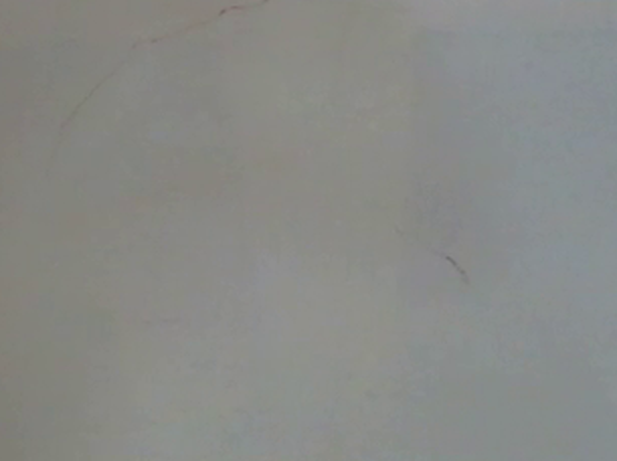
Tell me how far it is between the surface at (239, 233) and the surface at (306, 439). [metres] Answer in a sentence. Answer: A string stretched from the surface at (239, 233) to the surface at (306, 439) would measure 0.067m.
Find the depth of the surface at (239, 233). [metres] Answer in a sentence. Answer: Seen from the camera, the surface at (239, 233) lies at a depth of 0.228m.
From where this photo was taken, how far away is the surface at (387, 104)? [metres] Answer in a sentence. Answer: The range from the camera to the surface at (387, 104) is 0.262m.
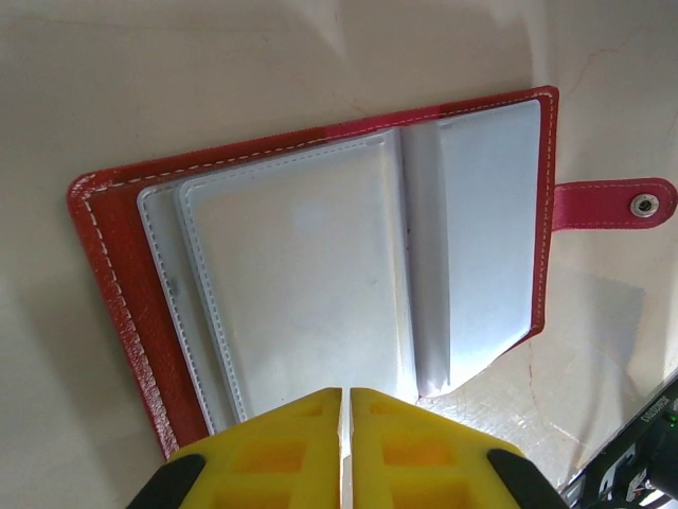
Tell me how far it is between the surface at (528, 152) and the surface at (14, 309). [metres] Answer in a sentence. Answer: A string stretched from the surface at (528, 152) to the surface at (14, 309) would measure 0.149m.
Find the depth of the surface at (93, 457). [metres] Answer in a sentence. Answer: Seen from the camera, the surface at (93, 457) lies at a depth of 0.094m.
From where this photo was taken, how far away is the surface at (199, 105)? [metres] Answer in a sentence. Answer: The range from the camera to the surface at (199, 105) is 0.088m.
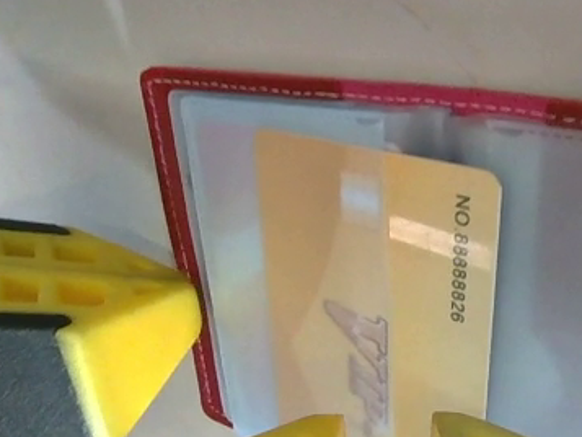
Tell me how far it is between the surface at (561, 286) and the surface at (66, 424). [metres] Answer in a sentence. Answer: A string stretched from the surface at (561, 286) to the surface at (66, 424) would measure 0.104m.
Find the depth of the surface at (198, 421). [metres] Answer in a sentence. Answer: Seen from the camera, the surface at (198, 421) lies at a depth of 0.214m.
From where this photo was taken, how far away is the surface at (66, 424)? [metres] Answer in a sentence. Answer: The range from the camera to the surface at (66, 424) is 0.141m.
